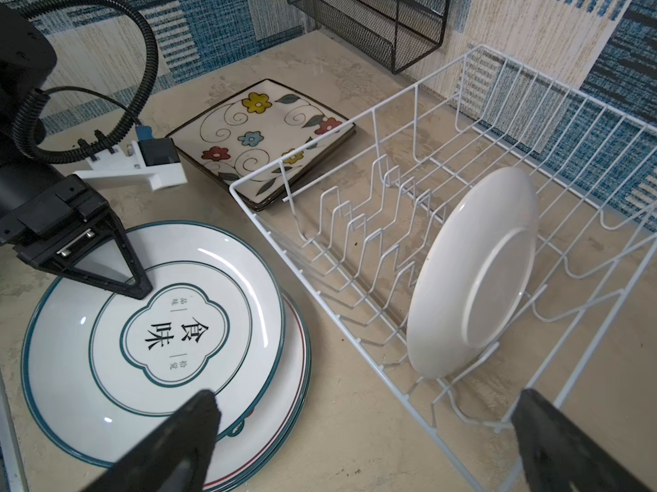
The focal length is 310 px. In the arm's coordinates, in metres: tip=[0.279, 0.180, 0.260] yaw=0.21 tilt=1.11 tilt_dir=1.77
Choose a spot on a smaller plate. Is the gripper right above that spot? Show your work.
Smaller plate: pixel (243, 452)
Spot straight below the gripper: (354, 458)
Error right in the image ≈ -0.099 m
Error up in the image ≈ 0.004 m
Image right, in the arm's axes = (cos(yaw), sin(yaw)) = (cos(0.21), sin(0.21)) = (0.978, 0.208)
Image up, in the arm's axes = (-sin(yaw), cos(yaw)) = (-0.208, 0.978)
Move = error right * image right + error up * image up = -0.099 * (0.978, 0.208) + 0.004 * (-0.208, 0.978) = (-0.098, -0.017) m
New position = tip + move = (0.279, 0.180) + (-0.098, -0.017) = (0.181, 0.163) m
Distance to move = sqrt((-0.098)^2 + (-0.017)^2) = 0.099 m
Lined up (within 0.02 m)? 0.099 >= 0.02, so no
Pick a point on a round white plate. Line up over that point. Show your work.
Round white plate: pixel (119, 356)
Spot straight below the gripper: (354, 458)
Error right in the image ≈ -0.232 m
Error up in the image ≈ 0.077 m
Image right, in the arm's axes = (cos(yaw), sin(yaw)) = (cos(0.21), sin(0.21)) = (0.978, 0.208)
Image up, in the arm's axes = (-sin(yaw), cos(yaw)) = (-0.208, 0.978)
Move = error right * image right + error up * image up = -0.232 * (0.978, 0.208) + 0.077 * (-0.208, 0.978) = (-0.243, 0.027) m
New position = tip + move = (0.279, 0.180) + (-0.243, 0.027) = (0.036, 0.207) m
Distance to move = sqrt((-0.243)^2 + 0.027^2) = 0.244 m
Lined up before the move (within 0.02 m)? 0.244 >= 0.02, so no
